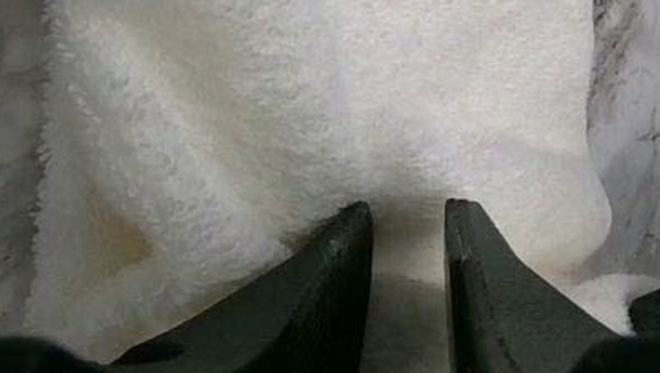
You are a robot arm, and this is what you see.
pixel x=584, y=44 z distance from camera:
193 mm
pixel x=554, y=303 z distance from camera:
88 mm
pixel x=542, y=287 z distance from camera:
95 mm
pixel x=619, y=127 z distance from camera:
248 mm
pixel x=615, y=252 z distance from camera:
252 mm
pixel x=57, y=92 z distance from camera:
115 mm
